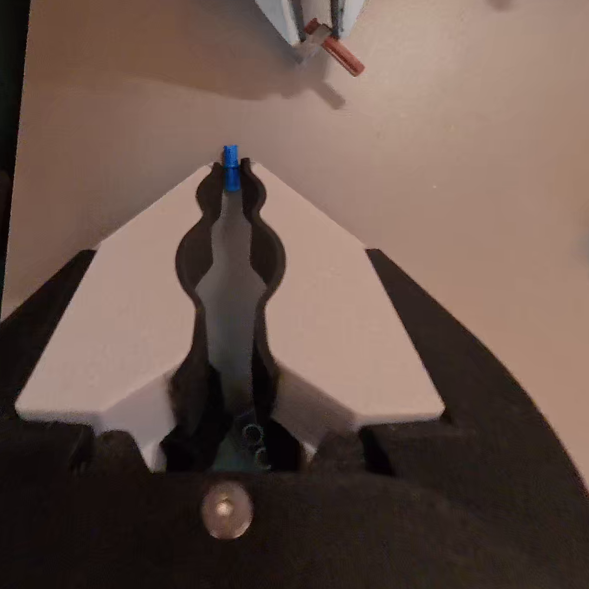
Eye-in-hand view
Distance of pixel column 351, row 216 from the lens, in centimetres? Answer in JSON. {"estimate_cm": 15.3}
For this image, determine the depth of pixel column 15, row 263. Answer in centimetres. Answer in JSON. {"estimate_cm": 14.4}
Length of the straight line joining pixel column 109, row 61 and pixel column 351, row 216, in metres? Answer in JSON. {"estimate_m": 0.106}
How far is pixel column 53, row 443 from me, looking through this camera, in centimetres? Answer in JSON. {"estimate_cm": 6.0}
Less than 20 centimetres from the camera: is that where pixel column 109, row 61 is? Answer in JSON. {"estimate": true}
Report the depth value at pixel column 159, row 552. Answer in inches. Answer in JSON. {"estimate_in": 2.0}
